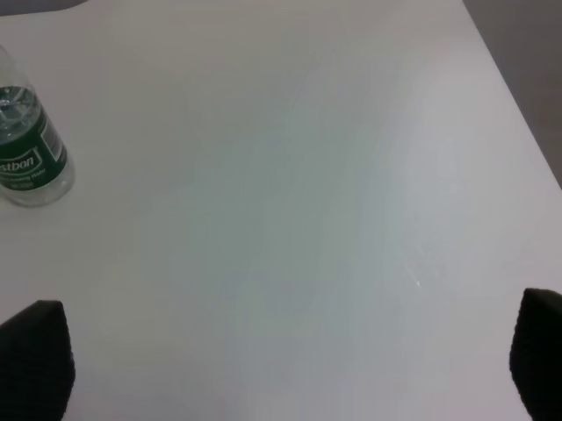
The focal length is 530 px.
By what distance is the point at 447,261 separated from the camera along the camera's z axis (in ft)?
1.31

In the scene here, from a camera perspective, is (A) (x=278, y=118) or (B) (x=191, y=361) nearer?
(B) (x=191, y=361)

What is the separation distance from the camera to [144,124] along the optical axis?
477mm

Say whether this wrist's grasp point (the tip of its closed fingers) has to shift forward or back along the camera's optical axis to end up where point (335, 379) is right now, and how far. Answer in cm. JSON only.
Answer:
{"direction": "forward", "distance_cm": 22.6}

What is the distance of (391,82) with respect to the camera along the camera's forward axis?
52.0 centimetres

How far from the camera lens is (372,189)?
441mm

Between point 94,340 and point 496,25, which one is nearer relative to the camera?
point 94,340

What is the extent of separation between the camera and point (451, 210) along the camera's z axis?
0.43m

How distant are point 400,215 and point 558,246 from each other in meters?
0.12

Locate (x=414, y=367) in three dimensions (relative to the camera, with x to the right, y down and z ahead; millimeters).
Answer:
(90, 101, 351)

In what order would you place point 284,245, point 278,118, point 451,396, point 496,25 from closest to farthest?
point 451,396 → point 284,245 → point 278,118 → point 496,25

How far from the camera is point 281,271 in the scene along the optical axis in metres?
0.39

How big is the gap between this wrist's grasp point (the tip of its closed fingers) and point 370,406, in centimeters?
24.0

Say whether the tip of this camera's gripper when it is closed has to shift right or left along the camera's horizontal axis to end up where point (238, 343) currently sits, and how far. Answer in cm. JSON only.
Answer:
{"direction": "left", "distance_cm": 3.2}

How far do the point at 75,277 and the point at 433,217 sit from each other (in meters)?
0.28

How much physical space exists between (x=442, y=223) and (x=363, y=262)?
0.07 meters

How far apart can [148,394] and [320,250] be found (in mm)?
158

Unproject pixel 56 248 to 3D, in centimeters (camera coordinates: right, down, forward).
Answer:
(-16.7, 2.6, 40.0)

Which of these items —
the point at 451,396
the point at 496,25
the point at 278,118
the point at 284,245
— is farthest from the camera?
the point at 496,25

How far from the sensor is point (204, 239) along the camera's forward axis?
0.41 m

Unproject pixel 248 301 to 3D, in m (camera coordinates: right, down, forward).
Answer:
(-0.022, 0.063, 0.379)

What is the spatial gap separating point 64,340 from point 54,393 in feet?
0.04

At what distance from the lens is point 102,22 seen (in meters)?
0.57

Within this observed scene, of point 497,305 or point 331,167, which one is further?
point 331,167

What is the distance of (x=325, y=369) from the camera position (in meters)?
0.35

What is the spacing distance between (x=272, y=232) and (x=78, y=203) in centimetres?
15.7

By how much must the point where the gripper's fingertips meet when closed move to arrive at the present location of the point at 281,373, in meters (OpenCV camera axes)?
(-0.003, 0.074, 0.228)
